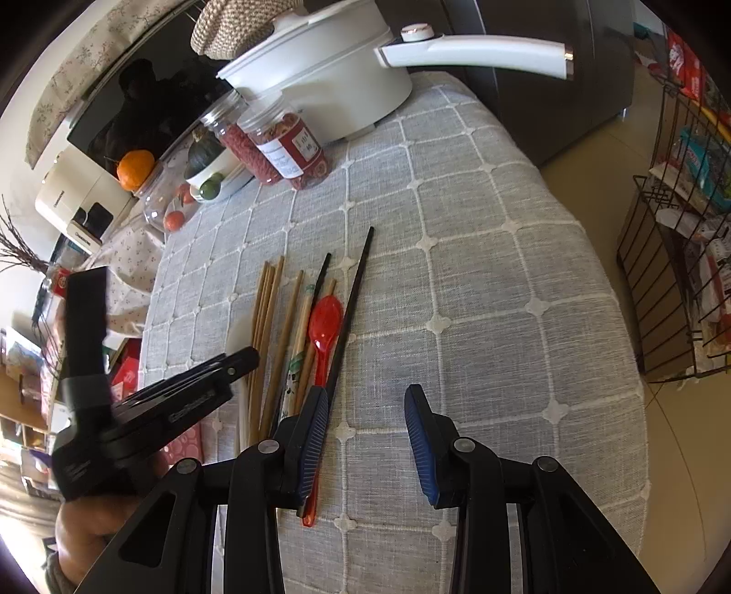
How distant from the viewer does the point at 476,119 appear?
9.42 inches

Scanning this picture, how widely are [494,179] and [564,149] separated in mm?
588

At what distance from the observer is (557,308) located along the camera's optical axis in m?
0.16

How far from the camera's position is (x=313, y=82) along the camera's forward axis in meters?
0.22

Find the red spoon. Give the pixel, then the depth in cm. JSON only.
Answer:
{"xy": [325, 320], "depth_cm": 22.2}

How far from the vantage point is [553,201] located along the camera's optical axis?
18.0 cm

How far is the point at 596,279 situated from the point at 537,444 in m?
0.12

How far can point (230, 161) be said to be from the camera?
32.1cm

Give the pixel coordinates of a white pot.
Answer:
[329,77]

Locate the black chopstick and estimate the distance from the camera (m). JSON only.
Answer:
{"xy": [352, 311], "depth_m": 0.221}

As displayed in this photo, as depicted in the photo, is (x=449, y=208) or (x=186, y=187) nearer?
(x=449, y=208)

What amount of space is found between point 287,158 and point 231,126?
9.9 cm

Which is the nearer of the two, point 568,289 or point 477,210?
point 568,289

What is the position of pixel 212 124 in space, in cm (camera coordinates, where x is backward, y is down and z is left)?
(-23.8, -23.8, 18.7)

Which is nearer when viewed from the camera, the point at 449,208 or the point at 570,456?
the point at 570,456

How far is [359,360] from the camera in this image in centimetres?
20.6

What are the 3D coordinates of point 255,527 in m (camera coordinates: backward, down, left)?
(-0.046, 0.045, 0.025)

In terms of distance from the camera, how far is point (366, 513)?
161 millimetres

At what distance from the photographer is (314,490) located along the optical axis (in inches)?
7.05

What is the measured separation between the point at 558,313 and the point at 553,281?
0.02 meters
